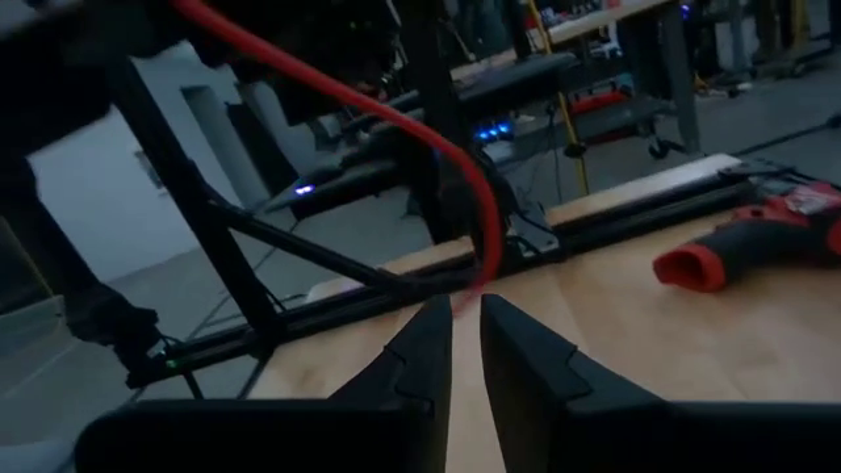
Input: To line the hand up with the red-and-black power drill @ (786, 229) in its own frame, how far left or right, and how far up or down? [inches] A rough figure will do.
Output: 13 inches to the right and 3 inches down
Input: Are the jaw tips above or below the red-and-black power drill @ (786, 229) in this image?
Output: below
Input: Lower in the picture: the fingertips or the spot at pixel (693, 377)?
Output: the spot at pixel (693, 377)
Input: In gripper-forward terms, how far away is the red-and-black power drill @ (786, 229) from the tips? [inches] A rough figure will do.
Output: 11 inches
